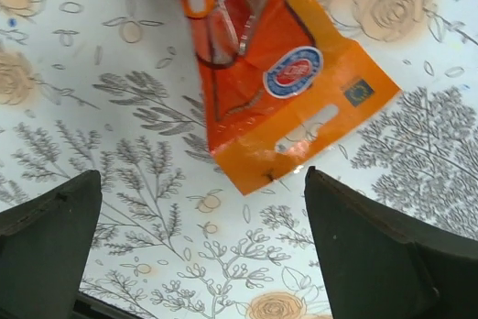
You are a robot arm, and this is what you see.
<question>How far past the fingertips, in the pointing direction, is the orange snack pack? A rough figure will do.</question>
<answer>16mm.</answer>
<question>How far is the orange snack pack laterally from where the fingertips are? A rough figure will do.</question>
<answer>25mm right.</answer>
